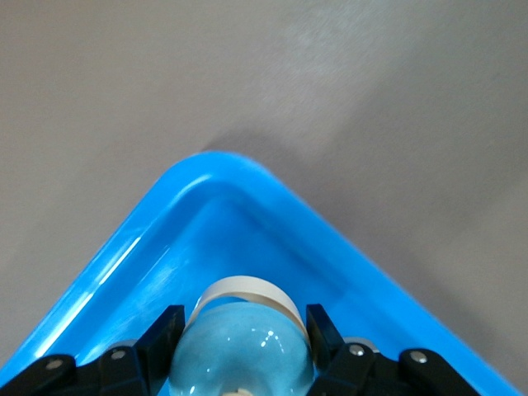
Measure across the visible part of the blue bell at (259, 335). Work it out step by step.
Real size ≈ 5.2 cm
Edge pixels: (181, 335), (308, 335)
Size in pixels = 308 − 181 = 127 px
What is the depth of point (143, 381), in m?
0.090
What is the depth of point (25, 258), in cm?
19.1
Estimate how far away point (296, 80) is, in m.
0.179
